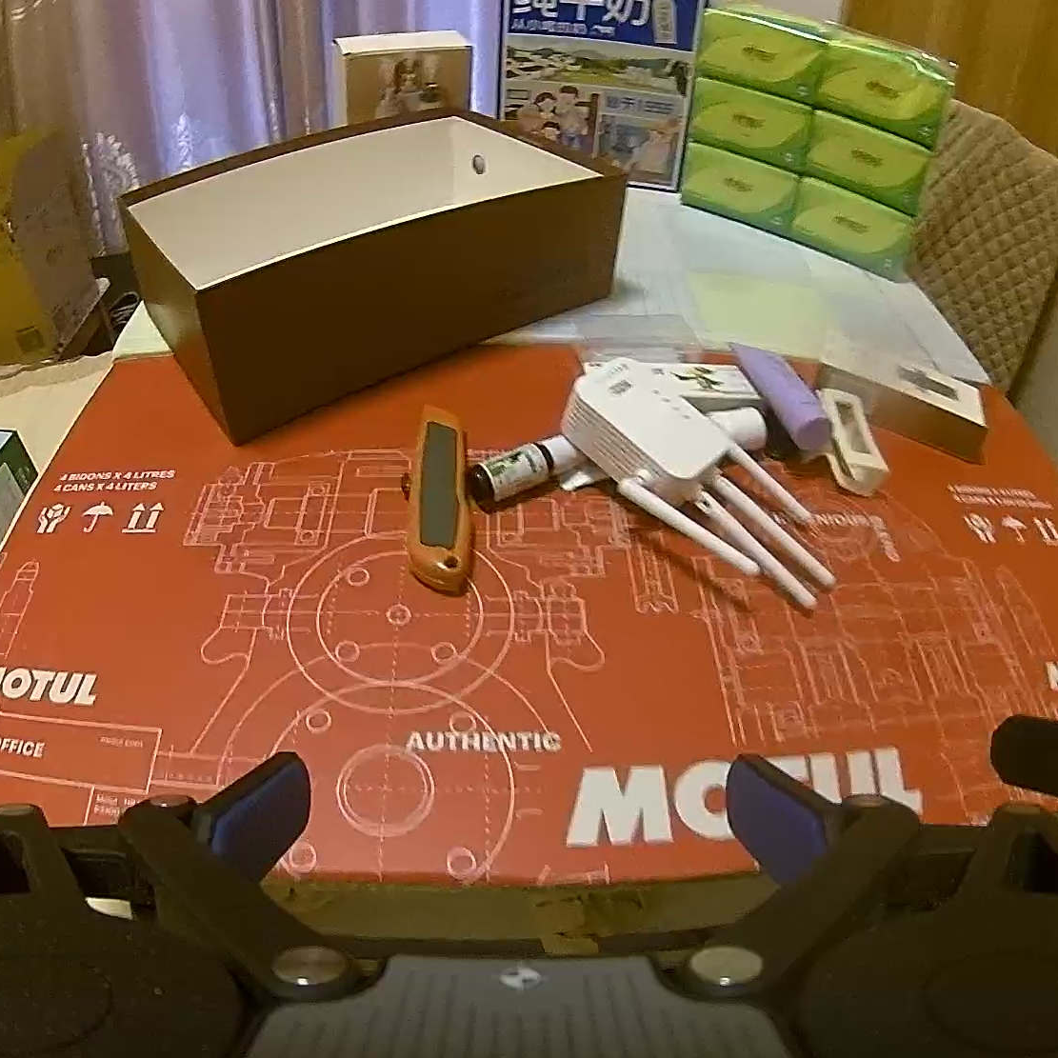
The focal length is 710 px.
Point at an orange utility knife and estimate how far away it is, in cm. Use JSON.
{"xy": [439, 532], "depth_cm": 36.6}
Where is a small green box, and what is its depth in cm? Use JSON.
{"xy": [729, 184], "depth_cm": 66.9}
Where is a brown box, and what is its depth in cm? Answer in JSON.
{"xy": [307, 270], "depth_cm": 37.5}
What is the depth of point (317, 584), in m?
0.365
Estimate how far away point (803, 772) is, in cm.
30.6
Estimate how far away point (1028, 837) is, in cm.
7.3
